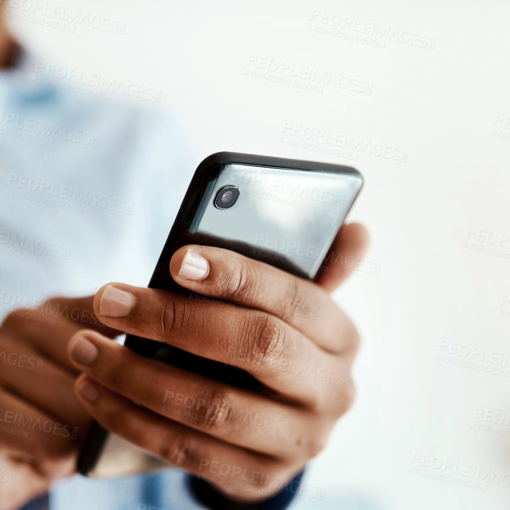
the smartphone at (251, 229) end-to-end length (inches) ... 5.6
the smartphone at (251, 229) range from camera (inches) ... 9.0
